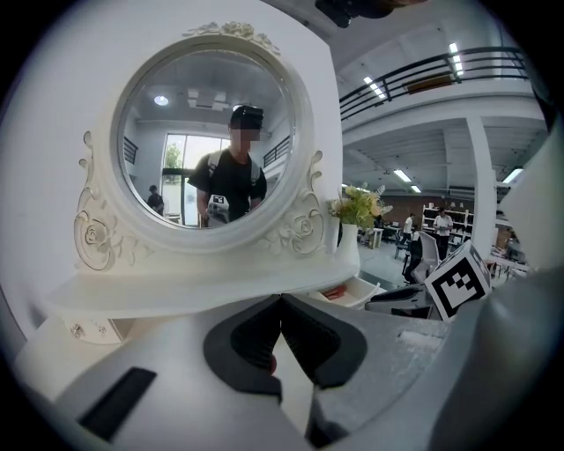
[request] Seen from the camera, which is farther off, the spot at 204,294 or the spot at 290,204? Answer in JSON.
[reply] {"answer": "spot at 290,204"}
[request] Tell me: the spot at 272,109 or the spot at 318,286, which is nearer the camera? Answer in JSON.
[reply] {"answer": "spot at 318,286"}
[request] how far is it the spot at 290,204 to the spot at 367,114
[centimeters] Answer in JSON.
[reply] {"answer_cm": 272.0}
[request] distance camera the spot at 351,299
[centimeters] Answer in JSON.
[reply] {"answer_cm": 30.5}
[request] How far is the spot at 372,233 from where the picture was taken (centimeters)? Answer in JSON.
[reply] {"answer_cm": 431.1}
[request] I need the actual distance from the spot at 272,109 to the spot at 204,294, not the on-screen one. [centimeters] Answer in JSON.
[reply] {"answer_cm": 46.3}
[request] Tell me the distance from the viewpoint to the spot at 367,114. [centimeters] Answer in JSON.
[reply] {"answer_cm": 165.9}
